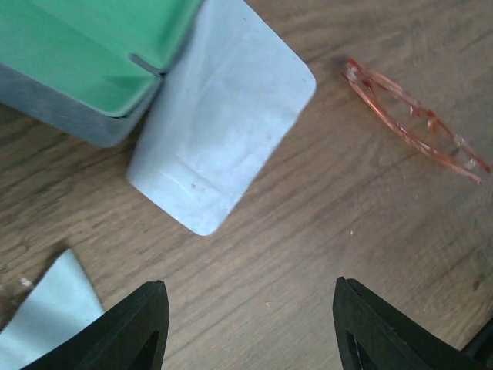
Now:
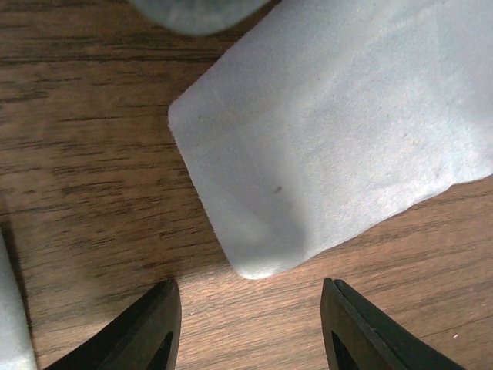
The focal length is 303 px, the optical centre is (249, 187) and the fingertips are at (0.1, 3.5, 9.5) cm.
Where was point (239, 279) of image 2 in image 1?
[194, 241]
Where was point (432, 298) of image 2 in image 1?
[318, 215]
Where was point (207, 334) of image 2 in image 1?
[193, 279]
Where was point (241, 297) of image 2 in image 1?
[200, 251]
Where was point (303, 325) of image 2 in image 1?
[245, 257]
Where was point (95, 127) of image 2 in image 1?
[97, 194]
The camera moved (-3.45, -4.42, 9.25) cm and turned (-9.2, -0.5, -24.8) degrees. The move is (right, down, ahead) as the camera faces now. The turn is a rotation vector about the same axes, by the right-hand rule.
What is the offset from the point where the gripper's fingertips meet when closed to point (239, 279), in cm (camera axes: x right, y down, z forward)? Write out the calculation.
Same point in image 1: (194, 241)
Lens distortion: small
With the camera's turn undone = (194, 241) rotated by (9.2, 0.5, 24.8) degrees = (190, 166)
Disparity in y = 166 - 279 = -113 px
Pixels from centre = 166 - 187 = -21 px
Depth = (focal length * move down - pixels from centre * move ahead) / disparity = (303 * (-4.42) - (-21) * 9.25) / (-113) = (-1339.26 - (-194.25)) / (-113) = -1145.01 / (-113) = 10.1 cm
Right of the camera = (x - centre x) * depth / focal length = (239 - 249) * 10.1 / 303 = -0.3 cm
Down from the camera = (y - centre y) * depth / focal length = (279 - 187) * 10.1 / 303 = 3.1 cm
Offset = (right, down, depth) - fingertips = (-0.3, 3.1, 10.1) - (0.1, 3.5, 9.5) = (-0.4, -0.4, 0.6) cm
Would the fingertips close on that exact spot? maybe
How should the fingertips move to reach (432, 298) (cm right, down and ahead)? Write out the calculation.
Same point in image 1: (318, 215)
Lens distortion: small
With the camera's turn undone = (318, 215) rotated by (9.2, 0.5, 24.8) degrees = (312, 194)
Disparity in x = 312 - 432 = -120 px
Pixels from centre = 312 - 249 = 63 px
Depth = (focal length * move right - pixels from centre * move ahead) / disparity = (303 * (-3.45) - 63 * 9.25) / (-120) = (-1045.35 - 582.75) / (-120) = -1628.1 / (-120) = 13.6 cm
Right of the camera = (x - centre x) * depth / focal length = (432 - 249) * 13.6 / 303 = 8.2 cm
Down from the camera = (y - centre y) * depth / focal length = (298 - 187) * 13.6 / 303 = 5.0 cm
Offset = (right, down, depth) - fingertips = (8.2, 5.0, 13.6) - (0.1, 3.5, 9.5) = (8.1, 1.5, 4.1) cm
Would the fingertips close on that exact spot? no
